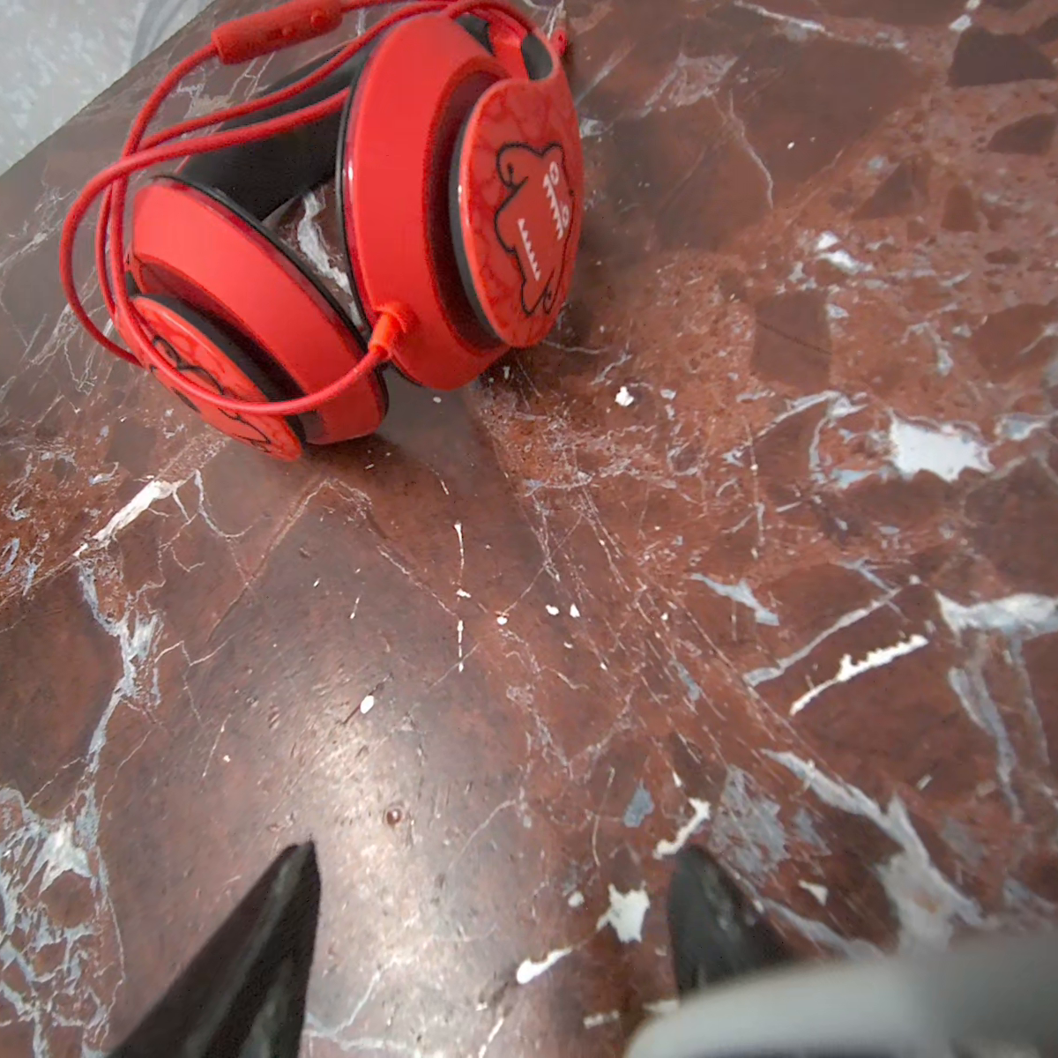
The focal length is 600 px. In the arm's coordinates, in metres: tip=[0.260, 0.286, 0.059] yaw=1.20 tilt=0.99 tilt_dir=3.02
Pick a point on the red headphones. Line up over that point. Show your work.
Red headphones: pixel (433, 112)
Going straight down, the gripper lands at: (557, 869)
Gap right in the image ≈ 0.000 m
Gap up in the image ≈ 0.144 m
Image right, in the arm's axes = (cos(yaw), sin(yaw)) = (cos(1.20), sin(1.20)) = (0.362, 0.932)
Image up, in the arm's axes = (-sin(yaw), cos(yaw)) = (-0.932, 0.362)
Move = gap right × image right + gap up × image up = 0.000 × (0.362, 0.932) + 0.144 × (-0.932, 0.362) = (-0.134, 0.052) m
Target = tip + move = (0.260, 0.286) + (-0.134, 0.052) = (0.126, 0.338) m
Length of the move = √((-0.134)² + 0.052²) = 0.144 m
Lined up before moving (within 0.02 m)? 0.144 ≥ 0.02, so no
